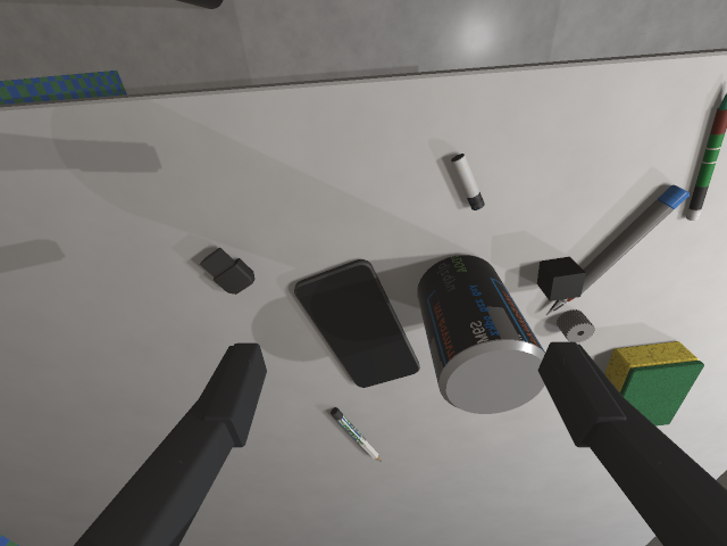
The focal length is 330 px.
From the marker at 629,238 to pixel 10,215 it is 19.7 inches.
Pixel 489,129 sits 9.3 inches from the camera.
The straight-line distance between the phone at 358,323 and the pen at 709,162 is 11.8 inches.
The camera is separated from the phone at 358,323 by 12.9 inches.
The distance between the lens and the battery at 467,181 is 9.7 inches.
In this image, the depth of pixel 250,170 is roughly 9.9 inches.
